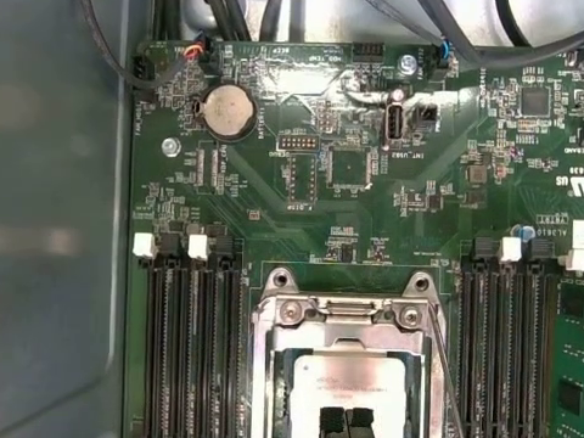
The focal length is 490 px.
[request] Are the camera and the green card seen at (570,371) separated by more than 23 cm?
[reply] No.
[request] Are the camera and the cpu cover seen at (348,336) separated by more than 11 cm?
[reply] Yes.
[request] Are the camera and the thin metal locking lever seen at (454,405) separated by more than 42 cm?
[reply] No.
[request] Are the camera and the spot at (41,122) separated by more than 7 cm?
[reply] Yes.
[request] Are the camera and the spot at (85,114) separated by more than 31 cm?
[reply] No.
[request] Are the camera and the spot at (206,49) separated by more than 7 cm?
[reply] Yes.
